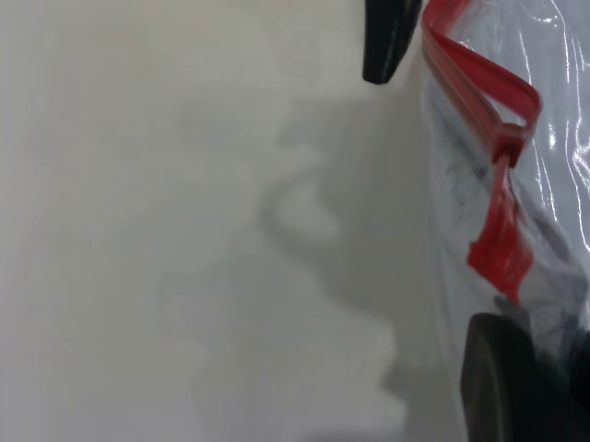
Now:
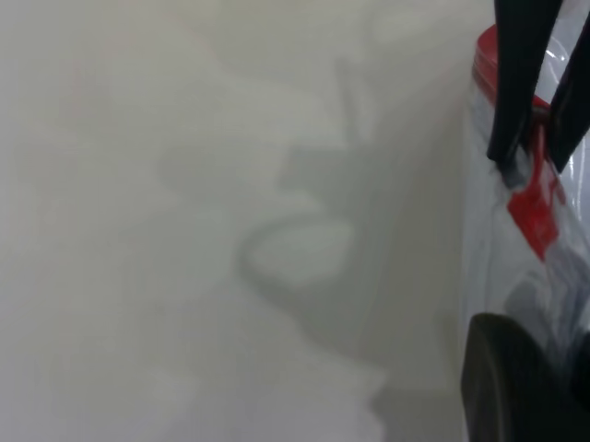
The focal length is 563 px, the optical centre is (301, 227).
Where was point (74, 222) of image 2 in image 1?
[69, 161]
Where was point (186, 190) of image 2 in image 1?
[178, 120]
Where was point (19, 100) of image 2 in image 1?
[4, 43]
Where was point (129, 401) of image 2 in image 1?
[137, 330]
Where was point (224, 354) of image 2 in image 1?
[227, 280]
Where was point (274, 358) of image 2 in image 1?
[277, 281]
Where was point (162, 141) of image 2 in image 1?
[150, 72]
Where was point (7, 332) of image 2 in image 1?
[13, 273]
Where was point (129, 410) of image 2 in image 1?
[138, 339]
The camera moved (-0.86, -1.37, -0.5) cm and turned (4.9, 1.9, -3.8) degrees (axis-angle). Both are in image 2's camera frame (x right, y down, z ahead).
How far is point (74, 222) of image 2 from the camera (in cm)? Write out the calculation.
In image 1: (69, 161)
Lens distortion: small
Without the rotation = (69, 161) rotated by (-4.9, -1.9, 3.8) degrees = (52, 193)
Disparity in y = 193 − 222 = -29 px
Pixels from centre = 193 − 227 = -34 px
Depth = (focal length × move down − pixels from centre × move ahead) ÷ disparity = (563 × (-1.37) − (-34) × (-0.5)) ÷ (-29) = (-771.31 − 17) ÷ (-29) = -788.31 ÷ (-29) = 27.2 cm
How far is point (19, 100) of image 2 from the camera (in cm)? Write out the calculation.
In image 1: (4, 43)
Lens distortion: small
Without the rotation = (4, 43) rotated by (-4.9, -1.9, 3.8) degrees = (-1, 73)
Disparity in y = 73 − 100 = -27 px
Pixels from centre = 73 − 227 = -154 px
Depth = (focal length × move down − pixels from centre × move ahead) ÷ disparity = (563 × (-1.37) − (-154) × (-0.5)) ÷ (-27) = (-771.31 − 77) ÷ (-27) = -848.31 ÷ (-27) = 31.4 cm
